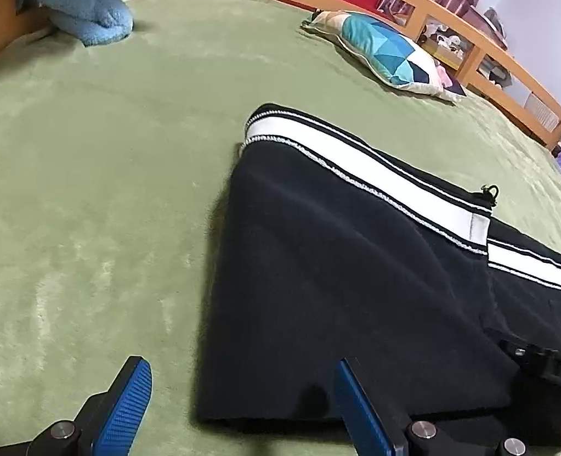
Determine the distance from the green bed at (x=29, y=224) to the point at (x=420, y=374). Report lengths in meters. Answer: About 0.255 meters.
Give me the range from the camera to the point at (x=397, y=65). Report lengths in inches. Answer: About 24.1 inches.
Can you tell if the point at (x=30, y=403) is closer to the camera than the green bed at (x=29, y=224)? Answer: Yes.
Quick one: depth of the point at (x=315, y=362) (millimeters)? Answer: About 152 millimeters.
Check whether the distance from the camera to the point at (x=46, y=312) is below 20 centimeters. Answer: Yes.
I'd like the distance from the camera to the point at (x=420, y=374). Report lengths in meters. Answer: About 0.167 meters.
